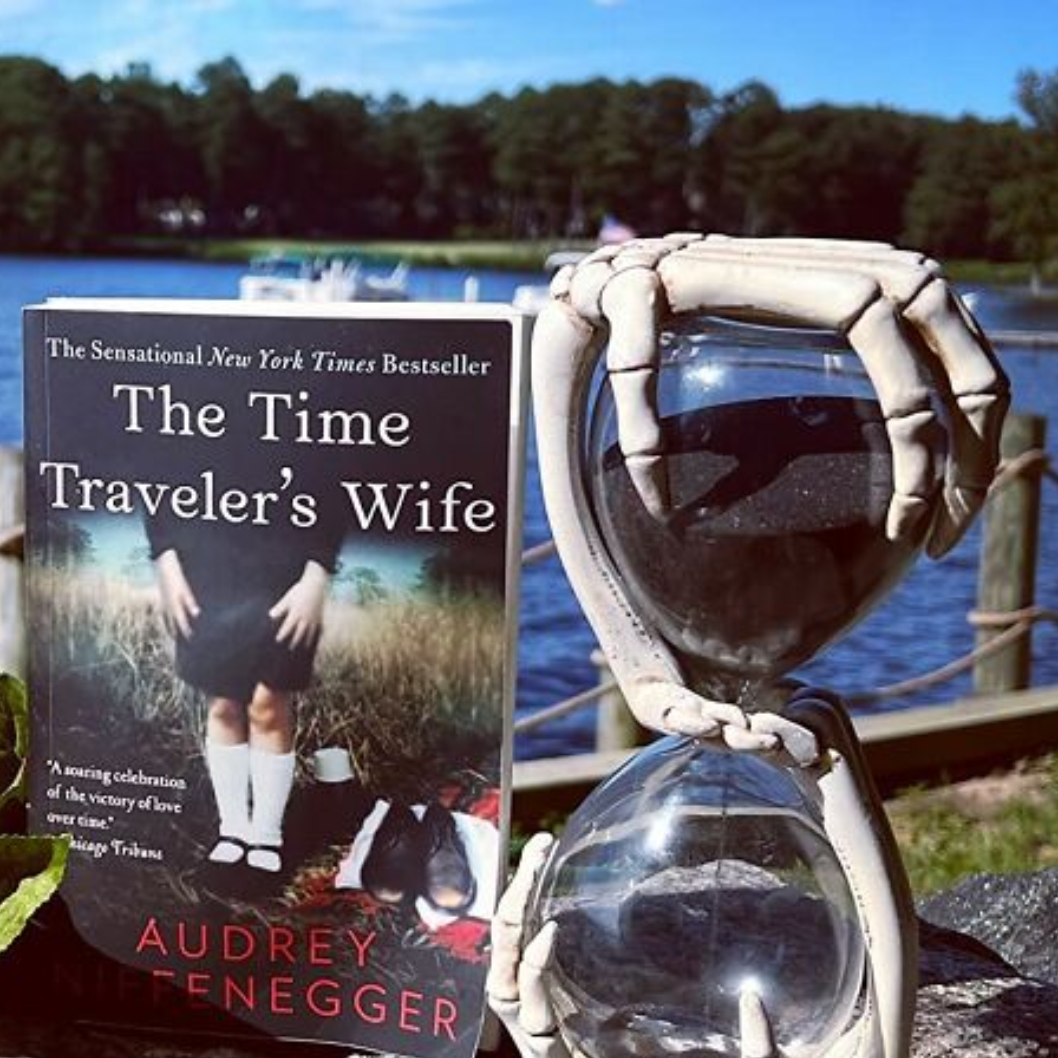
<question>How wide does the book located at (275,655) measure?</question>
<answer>13.7 centimetres</answer>
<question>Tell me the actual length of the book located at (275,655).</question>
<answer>20.8 centimetres</answer>
